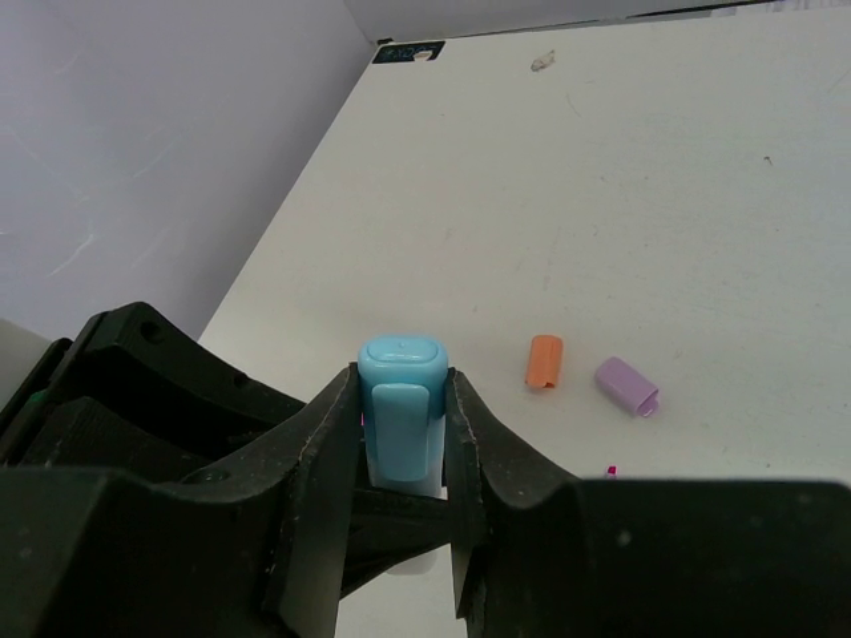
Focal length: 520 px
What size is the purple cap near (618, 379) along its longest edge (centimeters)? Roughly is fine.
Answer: 5 centimetres.
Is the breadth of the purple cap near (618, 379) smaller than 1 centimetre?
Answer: Nope.
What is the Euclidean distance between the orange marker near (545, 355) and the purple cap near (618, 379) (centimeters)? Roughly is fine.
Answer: 6 centimetres.
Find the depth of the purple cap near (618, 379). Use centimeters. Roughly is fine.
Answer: 36 centimetres.
